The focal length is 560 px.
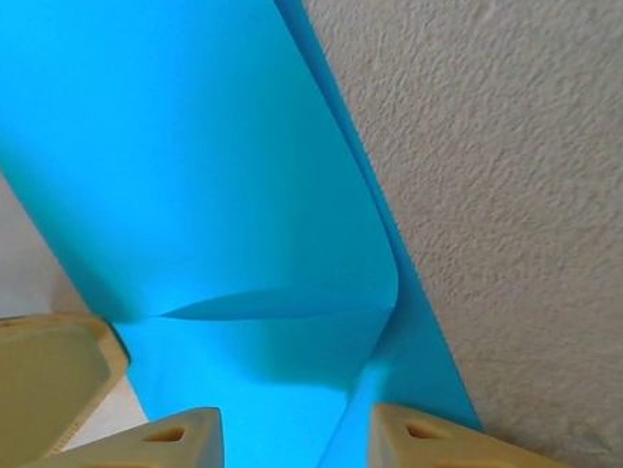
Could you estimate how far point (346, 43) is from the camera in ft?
0.225

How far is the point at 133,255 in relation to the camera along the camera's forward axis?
0.117m

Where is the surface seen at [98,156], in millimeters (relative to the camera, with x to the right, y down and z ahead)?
(-42, -15, 108)

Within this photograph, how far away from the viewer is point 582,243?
0.063 m

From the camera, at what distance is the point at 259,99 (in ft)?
0.257

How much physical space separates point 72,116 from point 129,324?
0.170 feet

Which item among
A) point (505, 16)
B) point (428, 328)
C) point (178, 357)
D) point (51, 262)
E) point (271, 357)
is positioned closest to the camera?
point (505, 16)

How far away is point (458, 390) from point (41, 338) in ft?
0.286

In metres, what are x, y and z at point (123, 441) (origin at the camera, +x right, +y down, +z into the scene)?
(-0.026, 0.029, 0.077)

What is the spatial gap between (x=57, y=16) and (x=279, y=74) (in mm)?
49

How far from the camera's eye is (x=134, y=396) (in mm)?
151

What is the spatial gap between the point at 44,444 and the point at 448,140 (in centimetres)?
9.8

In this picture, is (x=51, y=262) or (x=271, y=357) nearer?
(x=271, y=357)

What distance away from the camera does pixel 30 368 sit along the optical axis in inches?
4.48

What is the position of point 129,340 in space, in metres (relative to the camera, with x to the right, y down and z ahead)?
(-0.045, 0.026, 0.137)

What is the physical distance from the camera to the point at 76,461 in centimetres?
7.1

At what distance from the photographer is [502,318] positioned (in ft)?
0.240

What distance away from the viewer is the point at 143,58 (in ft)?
0.288

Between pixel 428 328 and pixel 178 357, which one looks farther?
pixel 178 357

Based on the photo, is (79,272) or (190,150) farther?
(79,272)

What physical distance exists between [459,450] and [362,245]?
0.100ft

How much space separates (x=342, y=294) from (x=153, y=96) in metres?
0.045

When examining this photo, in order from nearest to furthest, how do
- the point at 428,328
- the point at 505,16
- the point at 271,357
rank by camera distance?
the point at 505,16 → the point at 428,328 → the point at 271,357
